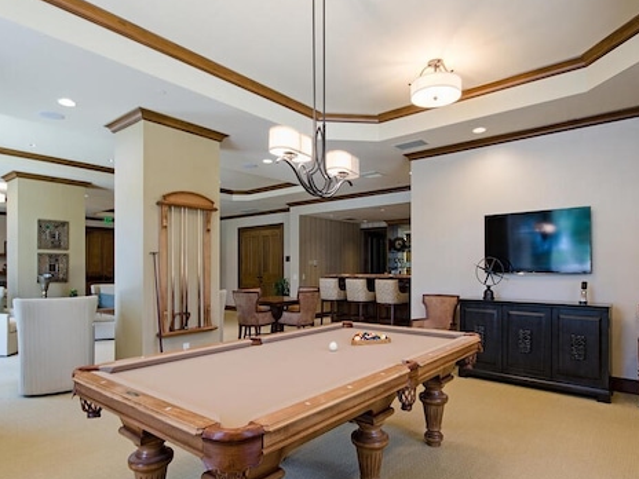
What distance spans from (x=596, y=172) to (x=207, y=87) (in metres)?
4.04

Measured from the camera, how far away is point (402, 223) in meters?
12.0

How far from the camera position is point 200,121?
14.8 ft

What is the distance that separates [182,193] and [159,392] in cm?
312

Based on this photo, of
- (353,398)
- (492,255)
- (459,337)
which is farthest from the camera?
(492,255)

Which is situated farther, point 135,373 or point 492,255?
point 492,255

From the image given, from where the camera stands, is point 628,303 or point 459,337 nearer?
point 459,337

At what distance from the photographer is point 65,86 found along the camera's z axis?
369 cm

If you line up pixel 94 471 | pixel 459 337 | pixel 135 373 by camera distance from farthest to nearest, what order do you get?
pixel 459 337
pixel 94 471
pixel 135 373

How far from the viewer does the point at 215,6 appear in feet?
9.99

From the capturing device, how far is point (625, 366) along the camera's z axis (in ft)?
13.2

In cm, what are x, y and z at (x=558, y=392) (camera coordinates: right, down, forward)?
(244, 157, 405)

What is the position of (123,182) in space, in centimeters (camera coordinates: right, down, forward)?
(-210, -60, 446)

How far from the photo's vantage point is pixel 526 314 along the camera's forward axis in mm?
4270

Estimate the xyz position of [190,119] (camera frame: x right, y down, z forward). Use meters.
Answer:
(-1.36, -1.26, 4.45)

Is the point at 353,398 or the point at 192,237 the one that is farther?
the point at 192,237

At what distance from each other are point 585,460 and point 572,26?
10.4 feet

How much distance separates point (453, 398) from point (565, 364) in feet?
3.92

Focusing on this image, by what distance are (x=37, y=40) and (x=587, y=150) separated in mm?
5038

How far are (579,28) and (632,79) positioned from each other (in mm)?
697

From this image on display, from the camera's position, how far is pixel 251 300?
20.6 feet

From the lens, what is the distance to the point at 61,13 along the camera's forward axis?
3000mm

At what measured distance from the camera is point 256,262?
11.7 meters
